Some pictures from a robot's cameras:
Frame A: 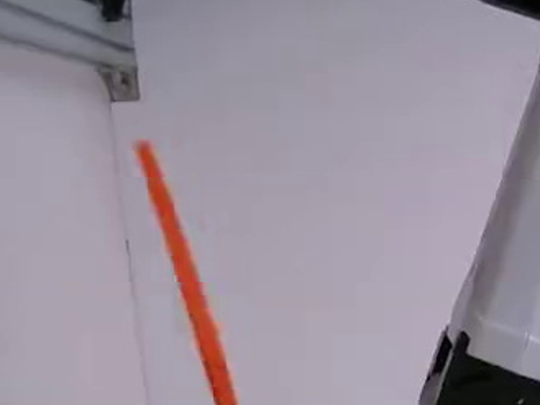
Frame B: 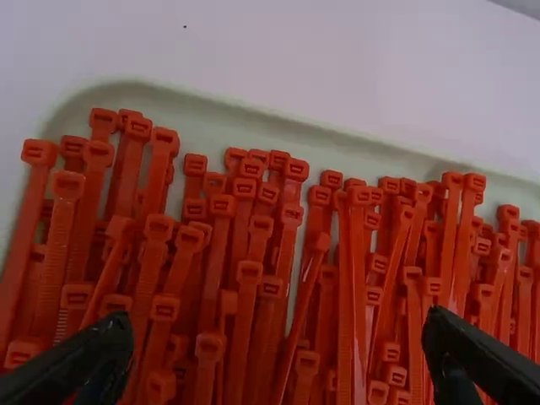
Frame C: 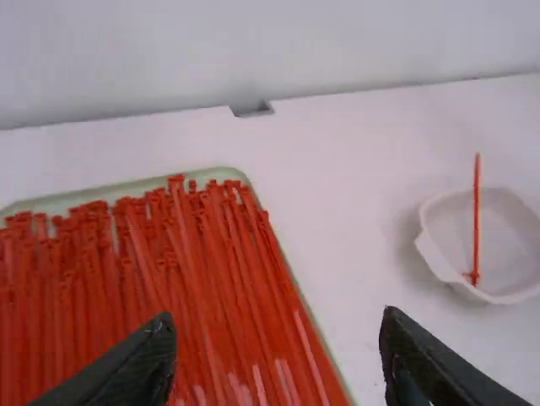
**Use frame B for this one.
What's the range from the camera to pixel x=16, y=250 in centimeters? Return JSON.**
{"estimate_cm": 11}

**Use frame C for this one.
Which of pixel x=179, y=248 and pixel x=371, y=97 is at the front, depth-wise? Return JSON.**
{"estimate": "pixel x=179, y=248"}

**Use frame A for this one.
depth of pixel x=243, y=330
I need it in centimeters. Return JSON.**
{"estimate_cm": 84}

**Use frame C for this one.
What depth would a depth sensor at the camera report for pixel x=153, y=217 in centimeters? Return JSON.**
{"estimate_cm": 35}

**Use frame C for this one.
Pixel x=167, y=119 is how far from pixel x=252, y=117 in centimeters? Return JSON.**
{"estimate_cm": 12}

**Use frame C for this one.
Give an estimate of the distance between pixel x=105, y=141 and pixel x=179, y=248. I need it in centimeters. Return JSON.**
{"estimate_cm": 19}

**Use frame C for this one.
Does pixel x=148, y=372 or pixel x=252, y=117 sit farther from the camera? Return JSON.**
{"estimate": "pixel x=252, y=117"}

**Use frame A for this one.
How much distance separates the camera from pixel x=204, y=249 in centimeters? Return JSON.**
{"estimate_cm": 84}

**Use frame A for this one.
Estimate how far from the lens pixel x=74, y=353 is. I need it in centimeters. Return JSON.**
{"estimate_cm": 70}

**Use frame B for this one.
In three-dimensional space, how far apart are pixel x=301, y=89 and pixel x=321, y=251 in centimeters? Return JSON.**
{"estimate_cm": 8}

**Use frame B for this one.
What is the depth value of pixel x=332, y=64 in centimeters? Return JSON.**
{"estimate_cm": 17}

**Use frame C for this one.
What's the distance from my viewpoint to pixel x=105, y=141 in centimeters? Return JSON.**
{"estimate_cm": 41}

